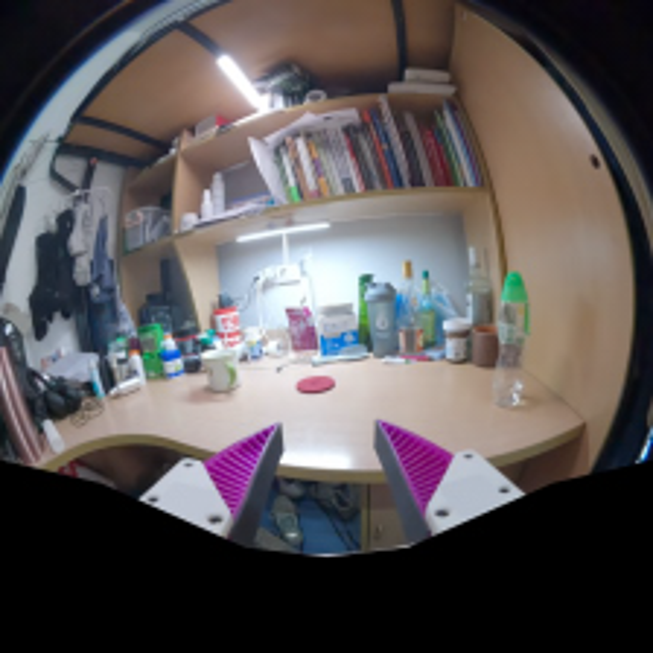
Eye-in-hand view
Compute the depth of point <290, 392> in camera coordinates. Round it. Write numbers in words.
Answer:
fifty-five centimetres
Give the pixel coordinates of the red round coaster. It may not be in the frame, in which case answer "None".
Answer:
<316, 383>
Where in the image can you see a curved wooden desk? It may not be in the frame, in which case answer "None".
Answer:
<307, 432>
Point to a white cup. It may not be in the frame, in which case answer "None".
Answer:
<223, 368>
